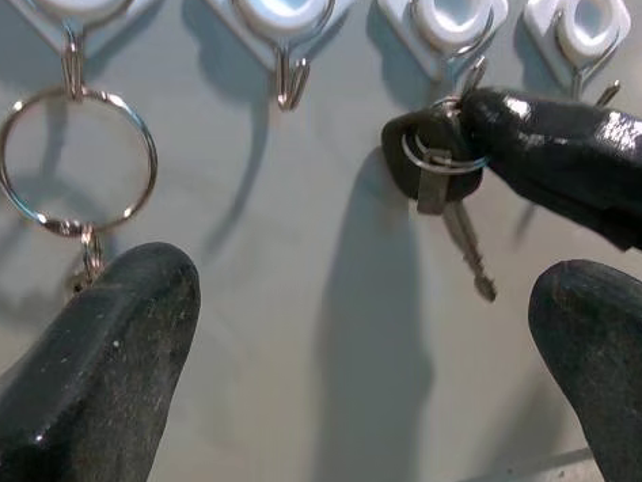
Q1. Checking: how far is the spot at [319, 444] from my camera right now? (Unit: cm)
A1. Estimated at 20.5 cm.

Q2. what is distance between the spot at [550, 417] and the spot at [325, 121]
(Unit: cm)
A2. About 17.1 cm apart.

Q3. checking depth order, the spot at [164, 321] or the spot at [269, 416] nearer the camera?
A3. The spot at [164, 321] is closest.

